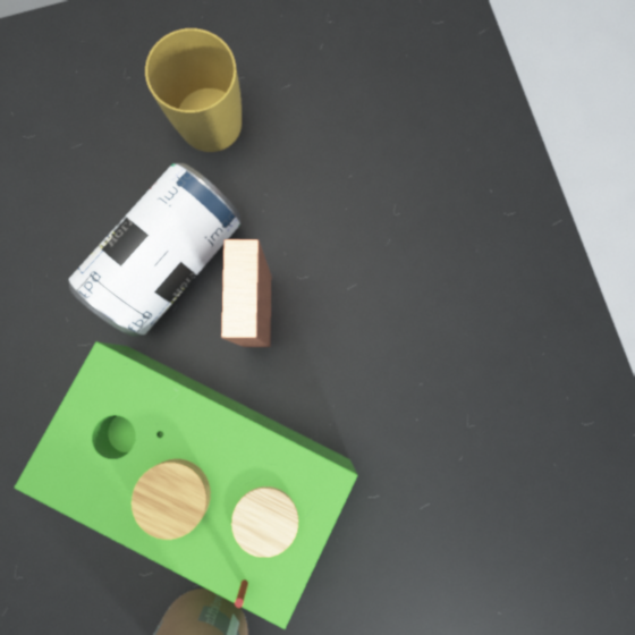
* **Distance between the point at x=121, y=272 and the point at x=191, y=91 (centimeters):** 18.0 centimeters
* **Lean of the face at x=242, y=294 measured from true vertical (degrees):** 90 degrees
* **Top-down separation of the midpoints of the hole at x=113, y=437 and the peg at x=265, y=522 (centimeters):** 11.7 centimeters
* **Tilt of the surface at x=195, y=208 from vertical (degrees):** 68 degrees
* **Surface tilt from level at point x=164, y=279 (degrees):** 52 degrees
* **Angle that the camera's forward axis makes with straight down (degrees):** 7 degrees
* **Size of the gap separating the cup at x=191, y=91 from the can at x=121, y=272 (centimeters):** 2.7 centimeters
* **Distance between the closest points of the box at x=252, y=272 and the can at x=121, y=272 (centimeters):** 2.3 centimeters
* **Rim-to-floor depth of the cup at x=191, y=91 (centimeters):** 6.3 centimeters
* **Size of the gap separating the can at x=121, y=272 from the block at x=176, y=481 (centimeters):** 1.2 centimeters
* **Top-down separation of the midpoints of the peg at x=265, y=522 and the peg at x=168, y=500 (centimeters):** 6.3 centimeters
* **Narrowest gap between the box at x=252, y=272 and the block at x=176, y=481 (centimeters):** 4.2 centimeters
